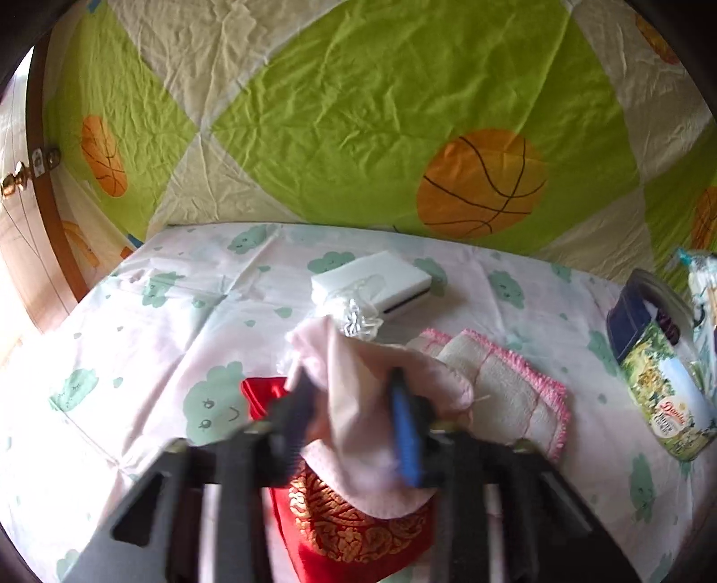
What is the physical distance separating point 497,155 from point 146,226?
512 millimetres

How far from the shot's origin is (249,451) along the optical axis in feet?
0.209

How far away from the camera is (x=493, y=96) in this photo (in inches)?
6.80

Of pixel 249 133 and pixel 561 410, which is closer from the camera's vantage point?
pixel 561 410

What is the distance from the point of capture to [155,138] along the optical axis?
234mm

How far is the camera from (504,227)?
286 mm

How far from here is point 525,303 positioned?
0.798 feet

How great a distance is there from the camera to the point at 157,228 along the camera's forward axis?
13.99 inches

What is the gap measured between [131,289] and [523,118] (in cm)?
44.5

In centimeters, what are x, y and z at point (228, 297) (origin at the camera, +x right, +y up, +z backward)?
(-10.9, 0.8, -22.8)

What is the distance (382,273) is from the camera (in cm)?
22.1

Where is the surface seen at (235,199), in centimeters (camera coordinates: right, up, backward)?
(-14.3, 13.3, -30.3)

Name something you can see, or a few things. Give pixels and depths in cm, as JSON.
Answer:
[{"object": "pale pink cloth", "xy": [359, 404], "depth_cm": 8.9}]

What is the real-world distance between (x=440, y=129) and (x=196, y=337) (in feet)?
0.922

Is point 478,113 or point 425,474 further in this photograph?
point 478,113

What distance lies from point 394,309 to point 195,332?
15.8cm

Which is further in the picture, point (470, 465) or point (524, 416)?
point (524, 416)

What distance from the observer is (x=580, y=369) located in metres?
0.175
